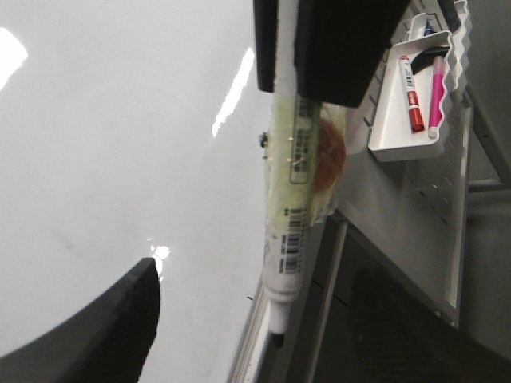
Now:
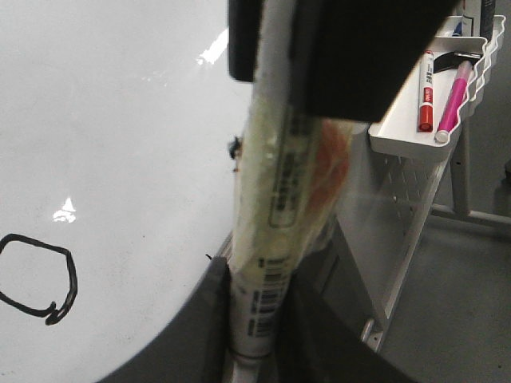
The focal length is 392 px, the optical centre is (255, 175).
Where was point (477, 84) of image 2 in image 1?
[453, 75]
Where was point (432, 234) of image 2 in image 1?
[488, 210]
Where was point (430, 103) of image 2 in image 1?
[416, 104]
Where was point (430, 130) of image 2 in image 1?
[423, 129]
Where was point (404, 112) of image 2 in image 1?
[396, 119]
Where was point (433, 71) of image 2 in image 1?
[412, 73]
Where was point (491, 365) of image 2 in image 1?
out of view
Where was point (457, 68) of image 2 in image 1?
[432, 64]
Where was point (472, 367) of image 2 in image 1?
out of view
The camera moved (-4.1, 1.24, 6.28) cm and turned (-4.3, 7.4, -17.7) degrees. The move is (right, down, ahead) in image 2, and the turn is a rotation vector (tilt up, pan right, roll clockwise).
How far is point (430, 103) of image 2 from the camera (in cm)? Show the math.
Same point in image 1: (416, 104)
Lens distortion: small
Corrected for the turn = (416, 104) rotated by (4.3, -7.4, 17.7) degrees = (379, 121)
Shift in x = 379 - 430 = -51 px
Pixels from centre = 379 - 255 = 124 px
Depth = (focal length × move right - pixels from centre × move ahead) / shift = (392 × (-4.1) - 124 × 6.28) / (-51) = (-1607.2 - 778.72) / (-51) = -2385.92 / (-51) = 46.8 cm
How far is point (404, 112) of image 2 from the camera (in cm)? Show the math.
Same point in image 1: (396, 119)
Lens distortion: small
Corrected for the turn = (396, 119) rotated by (4.3, -7.4, 17.7) degrees = (357, 129)
Shift in x = 357 - 404 = -47 px
Pixels from centre = 357 - 255 = 102 px
Depth = (focal length × move right - pixels from centre × move ahead) / shift = (392 × (-4.1) - 102 × 6.28) / (-47) = (-1607.2 - 640.56) / (-47) = -2247.76 / (-47) = 47.8 cm
